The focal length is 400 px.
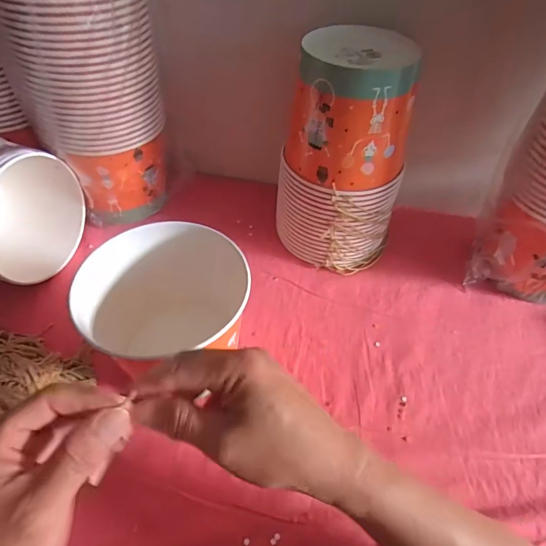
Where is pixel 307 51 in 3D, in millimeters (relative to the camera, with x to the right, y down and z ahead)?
(38, -239, 426)

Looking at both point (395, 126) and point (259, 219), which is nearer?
point (395, 126)

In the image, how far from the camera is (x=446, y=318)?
51.8 centimetres

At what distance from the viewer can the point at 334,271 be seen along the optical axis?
56.1 centimetres

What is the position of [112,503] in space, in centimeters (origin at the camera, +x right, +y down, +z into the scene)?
(-15.0, 21.5, 37.0)

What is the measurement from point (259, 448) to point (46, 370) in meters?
0.31

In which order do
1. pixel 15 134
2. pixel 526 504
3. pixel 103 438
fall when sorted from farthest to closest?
pixel 15 134, pixel 526 504, pixel 103 438

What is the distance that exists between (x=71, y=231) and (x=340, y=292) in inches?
15.65

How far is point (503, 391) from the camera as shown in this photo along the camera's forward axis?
0.46 m

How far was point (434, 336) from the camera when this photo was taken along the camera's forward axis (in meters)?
0.50

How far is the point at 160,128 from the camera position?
1.819 feet

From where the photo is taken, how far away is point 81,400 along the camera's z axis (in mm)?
241

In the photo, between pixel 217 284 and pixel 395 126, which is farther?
pixel 217 284

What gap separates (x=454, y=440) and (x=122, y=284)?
0.41m

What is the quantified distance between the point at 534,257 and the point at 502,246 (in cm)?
3.9

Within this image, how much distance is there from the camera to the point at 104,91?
457 millimetres

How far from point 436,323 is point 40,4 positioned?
55.3cm

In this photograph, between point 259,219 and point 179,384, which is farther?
point 259,219

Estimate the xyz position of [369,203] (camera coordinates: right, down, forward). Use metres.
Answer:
(0.121, -0.086, 0.494)

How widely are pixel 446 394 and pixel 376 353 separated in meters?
0.09

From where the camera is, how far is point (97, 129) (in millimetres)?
485

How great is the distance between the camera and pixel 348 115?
41.3cm

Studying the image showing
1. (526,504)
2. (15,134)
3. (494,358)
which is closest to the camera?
(526,504)
